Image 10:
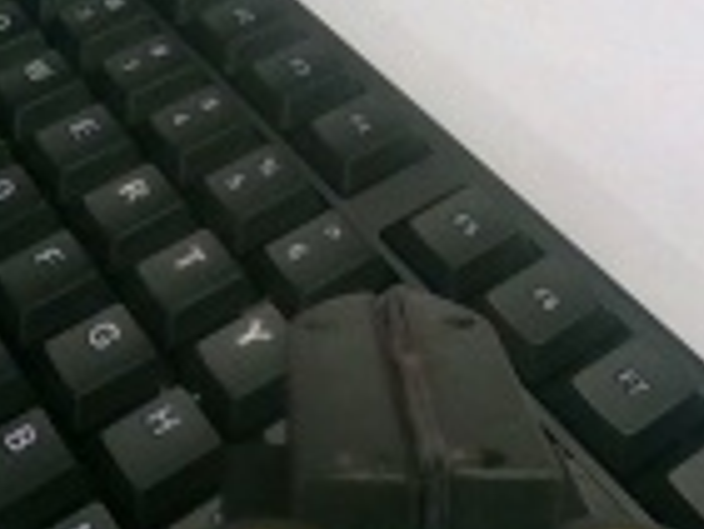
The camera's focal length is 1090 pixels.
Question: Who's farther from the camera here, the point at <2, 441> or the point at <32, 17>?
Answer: point at <32, 17>

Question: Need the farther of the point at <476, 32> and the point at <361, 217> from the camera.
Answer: point at <476, 32>

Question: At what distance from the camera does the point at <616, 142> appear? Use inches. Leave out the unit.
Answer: 8.6

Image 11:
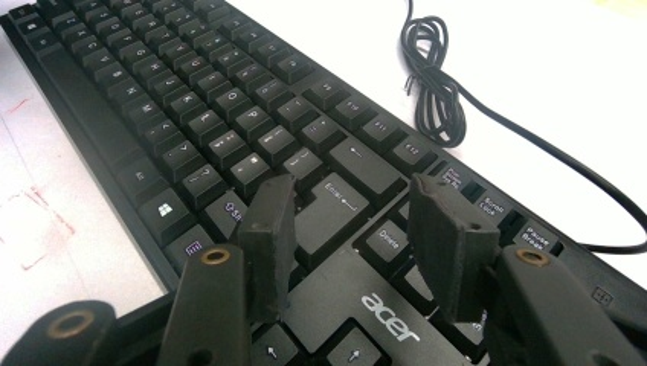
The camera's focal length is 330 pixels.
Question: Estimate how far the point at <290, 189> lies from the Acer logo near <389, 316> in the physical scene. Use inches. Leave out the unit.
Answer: 2.3

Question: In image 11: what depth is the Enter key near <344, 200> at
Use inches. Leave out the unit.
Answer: 5.4

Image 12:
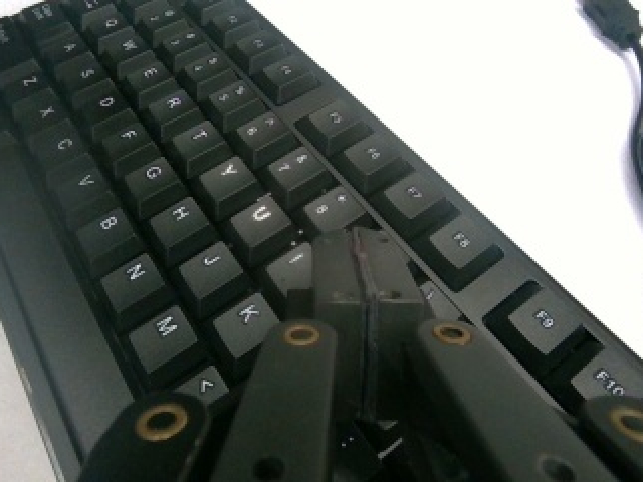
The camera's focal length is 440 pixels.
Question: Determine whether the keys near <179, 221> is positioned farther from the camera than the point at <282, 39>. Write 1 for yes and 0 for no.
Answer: 0

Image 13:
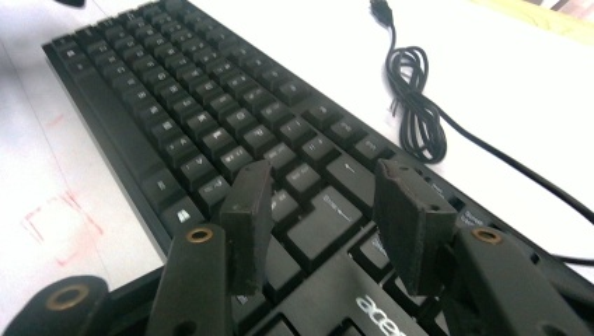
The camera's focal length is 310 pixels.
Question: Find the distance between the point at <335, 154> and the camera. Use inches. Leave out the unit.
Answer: 6.5

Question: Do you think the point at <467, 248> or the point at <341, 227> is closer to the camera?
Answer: point at <467, 248>

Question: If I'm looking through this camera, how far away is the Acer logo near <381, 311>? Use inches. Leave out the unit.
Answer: 4.7

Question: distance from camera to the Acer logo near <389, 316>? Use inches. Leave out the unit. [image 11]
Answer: 4.5

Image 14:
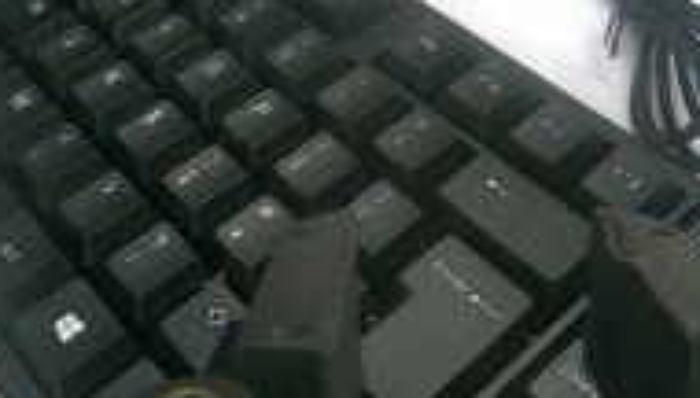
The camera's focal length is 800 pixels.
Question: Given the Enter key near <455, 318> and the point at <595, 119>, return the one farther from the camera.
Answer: point at <595, 119>

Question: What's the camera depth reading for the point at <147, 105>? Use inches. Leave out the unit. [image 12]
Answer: 5.8

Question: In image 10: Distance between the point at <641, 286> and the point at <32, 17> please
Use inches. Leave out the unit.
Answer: 5.2

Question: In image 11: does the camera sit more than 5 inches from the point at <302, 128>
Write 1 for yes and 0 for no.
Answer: 1

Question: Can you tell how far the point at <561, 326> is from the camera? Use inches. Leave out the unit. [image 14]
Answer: 5.6

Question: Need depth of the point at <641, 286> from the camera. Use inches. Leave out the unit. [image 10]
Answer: 7.7

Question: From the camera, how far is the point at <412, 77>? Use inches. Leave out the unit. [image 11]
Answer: 8.3

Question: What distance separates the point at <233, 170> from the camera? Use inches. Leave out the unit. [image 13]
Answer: 6.2

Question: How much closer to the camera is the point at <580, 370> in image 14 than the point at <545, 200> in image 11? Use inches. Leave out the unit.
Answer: 1.1

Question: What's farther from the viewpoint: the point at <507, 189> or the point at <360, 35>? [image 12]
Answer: point at <360, 35>

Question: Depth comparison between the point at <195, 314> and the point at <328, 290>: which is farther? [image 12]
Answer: point at <195, 314>

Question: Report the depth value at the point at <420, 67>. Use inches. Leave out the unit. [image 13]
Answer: 9.0

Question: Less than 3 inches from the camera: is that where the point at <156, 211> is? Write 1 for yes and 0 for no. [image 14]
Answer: 0

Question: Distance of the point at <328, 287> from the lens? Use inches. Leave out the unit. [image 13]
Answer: 4.9

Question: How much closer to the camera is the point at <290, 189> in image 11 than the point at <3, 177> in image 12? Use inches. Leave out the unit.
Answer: 1.6

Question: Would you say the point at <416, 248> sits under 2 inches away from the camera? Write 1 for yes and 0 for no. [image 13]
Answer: 0

